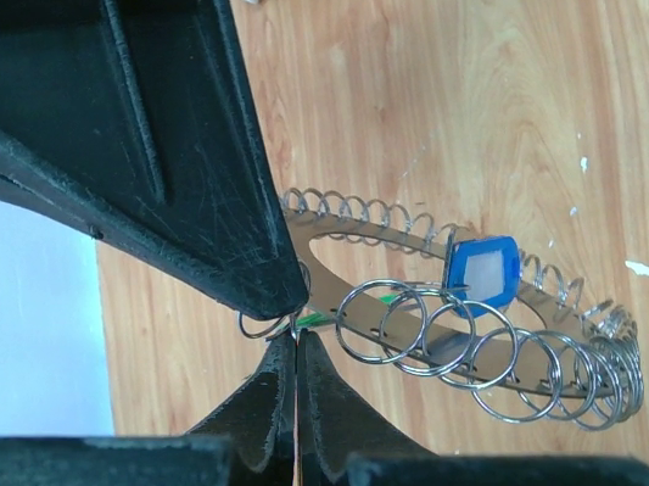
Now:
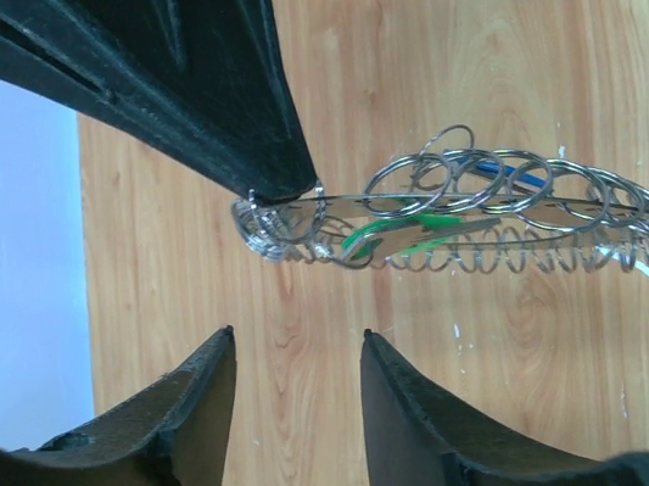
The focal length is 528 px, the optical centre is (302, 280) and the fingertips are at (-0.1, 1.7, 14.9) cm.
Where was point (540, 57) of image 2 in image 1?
[556, 66]
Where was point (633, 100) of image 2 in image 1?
out of view
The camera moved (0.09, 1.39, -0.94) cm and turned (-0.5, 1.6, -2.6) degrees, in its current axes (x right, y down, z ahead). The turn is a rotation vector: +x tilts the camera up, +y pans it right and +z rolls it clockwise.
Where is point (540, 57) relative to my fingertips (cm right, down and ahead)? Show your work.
Match in image 1: (556, 66)
Lens distortion: small
Without the rotation = (556, 66) rotated by (0.5, -1.6, 2.6) degrees = (548, 75)
Disparity in y = 75 - 57 = 18 px
Pixels from centre = 75 - 280 = -205 px
Depth = (focal length * move down - pixels from centre * move ahead) / disparity = (528 * 1.39 - (-205) * (-0.94)) / 18 = (733.92 - 192.7) / 18 = 541.22 / 18 = 30.1 cm
Right of the camera: about 13.7 cm
Down from the camera: about -12.8 cm
Offset = (right, down, depth) - fingertips = (13.7, -12.8, 30.1) - (-0.1, 1.7, 14.9) = (13.8, -14.5, 15.2) cm
Between the fingers? no
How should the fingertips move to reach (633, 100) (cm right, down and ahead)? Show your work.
Match in image 1: out of view, so can't triangulate
Depth by eye: about 27.8 cm
Right of the camera: about 17.7 cm
Down from the camera: about -9.6 cm
Offset = (right, down, depth) - fingertips = (17.7, -9.6, 27.8) - (-0.1, 1.7, 14.9) = (17.8, -11.3, 12.9) cm
Between the fingers? no
